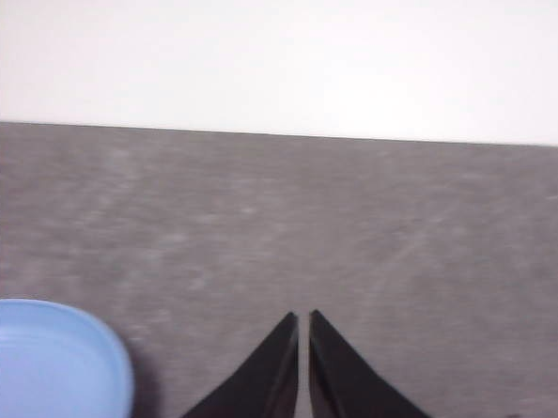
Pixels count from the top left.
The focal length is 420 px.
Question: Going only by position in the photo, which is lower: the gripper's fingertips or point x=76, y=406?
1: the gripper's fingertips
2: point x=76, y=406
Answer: 2

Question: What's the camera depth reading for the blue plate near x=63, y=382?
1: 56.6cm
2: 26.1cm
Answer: 2

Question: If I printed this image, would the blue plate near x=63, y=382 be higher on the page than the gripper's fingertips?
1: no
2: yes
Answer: 1

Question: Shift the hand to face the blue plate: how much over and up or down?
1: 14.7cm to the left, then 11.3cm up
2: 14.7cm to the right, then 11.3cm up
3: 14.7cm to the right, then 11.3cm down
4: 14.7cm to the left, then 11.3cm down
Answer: 4

